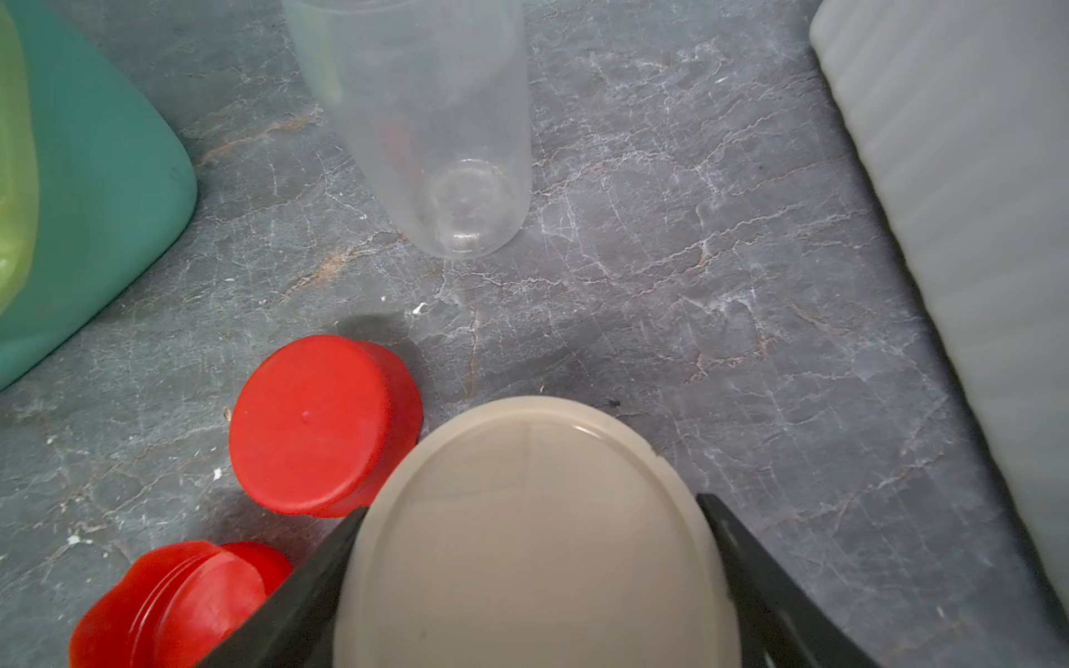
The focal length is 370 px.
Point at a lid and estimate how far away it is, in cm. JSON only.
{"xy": [309, 425], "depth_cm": 14.6}
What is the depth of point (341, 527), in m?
0.085
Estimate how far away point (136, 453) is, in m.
0.176
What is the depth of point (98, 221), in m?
0.173
